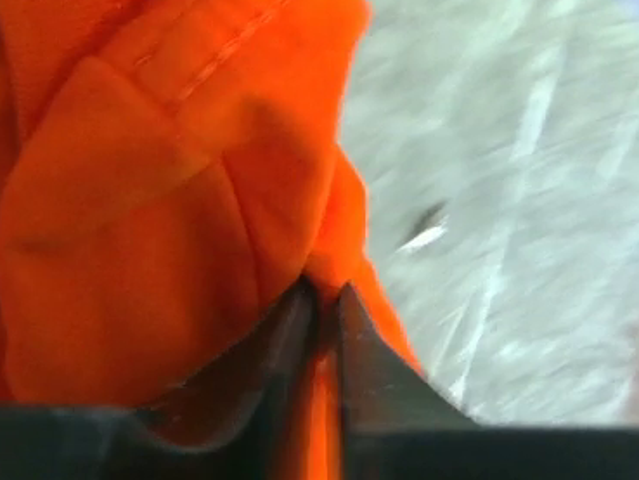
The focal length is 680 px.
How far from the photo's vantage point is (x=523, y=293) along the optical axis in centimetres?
23.8

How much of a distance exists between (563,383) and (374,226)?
0.174 meters

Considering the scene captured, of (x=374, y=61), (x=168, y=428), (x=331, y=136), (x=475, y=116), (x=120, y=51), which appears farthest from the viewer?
(x=475, y=116)

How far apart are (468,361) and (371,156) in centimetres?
9.9

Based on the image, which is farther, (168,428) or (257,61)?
(257,61)

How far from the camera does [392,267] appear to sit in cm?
17.9

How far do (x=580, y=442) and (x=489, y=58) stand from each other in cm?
15.9

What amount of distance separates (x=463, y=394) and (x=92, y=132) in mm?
170

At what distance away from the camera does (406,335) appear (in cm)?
19.4

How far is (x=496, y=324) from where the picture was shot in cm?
23.2

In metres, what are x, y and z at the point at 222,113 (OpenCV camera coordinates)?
(-0.015, -0.020, 0.106)

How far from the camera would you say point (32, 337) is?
0.106 m

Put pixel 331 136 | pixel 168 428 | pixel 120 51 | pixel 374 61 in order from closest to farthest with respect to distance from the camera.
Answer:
pixel 168 428, pixel 120 51, pixel 331 136, pixel 374 61

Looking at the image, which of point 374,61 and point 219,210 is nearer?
point 219,210

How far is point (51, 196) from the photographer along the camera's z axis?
10.1 centimetres

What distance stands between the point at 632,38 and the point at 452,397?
0.141 m

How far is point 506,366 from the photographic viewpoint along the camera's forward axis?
0.249 metres

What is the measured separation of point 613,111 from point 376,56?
0.133 meters

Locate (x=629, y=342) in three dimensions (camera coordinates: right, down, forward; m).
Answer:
(0.161, 0.053, 0.346)

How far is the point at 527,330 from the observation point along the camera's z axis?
0.251 m

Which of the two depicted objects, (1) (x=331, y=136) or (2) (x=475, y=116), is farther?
(2) (x=475, y=116)

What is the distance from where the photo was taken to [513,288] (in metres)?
0.231

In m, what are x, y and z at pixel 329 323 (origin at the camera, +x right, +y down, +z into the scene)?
(0.002, 0.014, 0.120)
